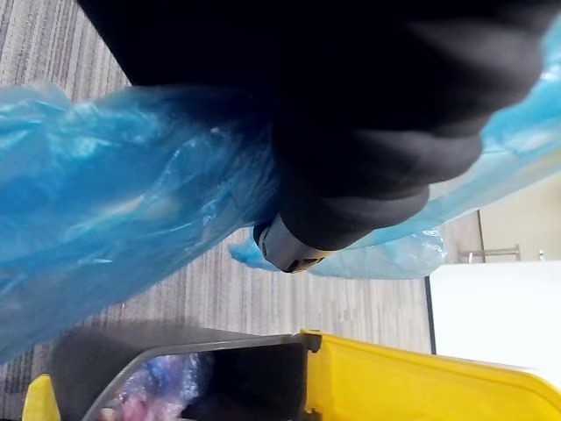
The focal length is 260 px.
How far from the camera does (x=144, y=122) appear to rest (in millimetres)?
72

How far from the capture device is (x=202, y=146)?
80 mm

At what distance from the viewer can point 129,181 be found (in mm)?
80

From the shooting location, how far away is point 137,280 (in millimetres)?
103

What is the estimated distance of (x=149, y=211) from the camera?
0.279 ft

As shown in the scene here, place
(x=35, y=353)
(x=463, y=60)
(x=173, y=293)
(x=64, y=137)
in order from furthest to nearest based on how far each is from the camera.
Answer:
(x=173, y=293), (x=35, y=353), (x=64, y=137), (x=463, y=60)

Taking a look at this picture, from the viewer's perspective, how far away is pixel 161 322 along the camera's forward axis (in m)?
0.615

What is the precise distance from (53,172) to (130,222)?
2.3 cm

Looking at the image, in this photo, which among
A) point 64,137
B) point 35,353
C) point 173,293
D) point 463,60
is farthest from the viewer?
point 173,293

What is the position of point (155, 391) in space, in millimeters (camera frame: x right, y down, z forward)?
(-225, 298, 460)

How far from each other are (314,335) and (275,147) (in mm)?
462

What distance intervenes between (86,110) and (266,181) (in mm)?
53

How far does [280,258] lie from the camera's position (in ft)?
0.378

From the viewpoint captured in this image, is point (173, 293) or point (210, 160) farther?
point (173, 293)

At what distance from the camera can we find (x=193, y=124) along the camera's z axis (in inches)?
2.95

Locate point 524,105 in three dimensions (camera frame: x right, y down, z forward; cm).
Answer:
(6.5, -3.1, 7.2)

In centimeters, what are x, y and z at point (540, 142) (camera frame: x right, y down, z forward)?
(7.3, -2.2, 7.7)

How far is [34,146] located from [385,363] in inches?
16.39

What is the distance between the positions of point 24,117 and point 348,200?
0.274 feet

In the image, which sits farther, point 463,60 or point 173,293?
point 173,293

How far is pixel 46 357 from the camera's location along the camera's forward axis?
469 mm

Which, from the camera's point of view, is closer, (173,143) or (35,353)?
(173,143)

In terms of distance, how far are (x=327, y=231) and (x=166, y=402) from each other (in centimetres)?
54.7
